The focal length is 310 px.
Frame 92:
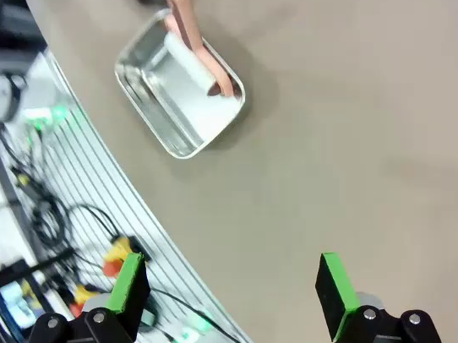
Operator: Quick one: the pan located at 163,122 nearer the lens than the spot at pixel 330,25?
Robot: No
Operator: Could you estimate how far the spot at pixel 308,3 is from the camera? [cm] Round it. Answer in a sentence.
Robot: The range from the camera to the spot at pixel 308,3 is 35 cm.
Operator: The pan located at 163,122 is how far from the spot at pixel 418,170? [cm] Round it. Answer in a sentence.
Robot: In the real scene, the spot at pixel 418,170 and the pan located at 163,122 are separated by 34 cm, point to point.
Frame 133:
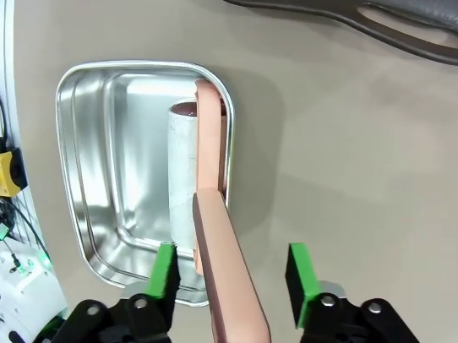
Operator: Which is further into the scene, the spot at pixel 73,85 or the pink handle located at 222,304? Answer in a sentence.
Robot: Seen from the camera, of the spot at pixel 73,85 and the pink handle located at 222,304 the further one is the spot at pixel 73,85.
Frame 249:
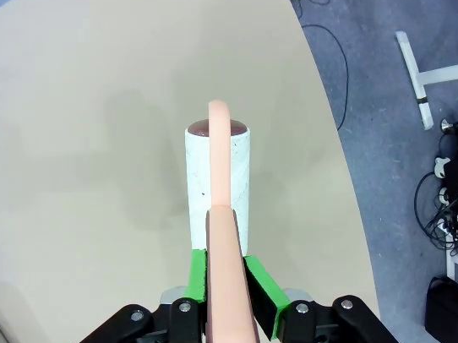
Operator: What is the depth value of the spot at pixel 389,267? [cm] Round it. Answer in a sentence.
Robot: In camera coordinates, the spot at pixel 389,267 has a depth of 130 cm.
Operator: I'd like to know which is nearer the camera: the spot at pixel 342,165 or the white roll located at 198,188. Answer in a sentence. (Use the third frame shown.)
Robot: Between the spot at pixel 342,165 and the white roll located at 198,188, the one closer to the camera is the white roll located at 198,188.
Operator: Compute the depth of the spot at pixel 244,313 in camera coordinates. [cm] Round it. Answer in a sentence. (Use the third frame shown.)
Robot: The depth of the spot at pixel 244,313 is 10 cm.
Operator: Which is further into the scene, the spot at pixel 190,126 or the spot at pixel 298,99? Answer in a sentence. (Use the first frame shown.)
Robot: Of the spot at pixel 190,126 and the spot at pixel 298,99, the camera is farther from the spot at pixel 190,126.
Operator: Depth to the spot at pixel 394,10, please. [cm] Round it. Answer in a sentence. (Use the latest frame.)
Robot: The camera depth at the spot at pixel 394,10 is 117 cm.
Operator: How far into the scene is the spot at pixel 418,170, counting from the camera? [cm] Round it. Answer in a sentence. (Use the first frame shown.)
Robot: The distance between the lens and the spot at pixel 418,170 is 32 cm.
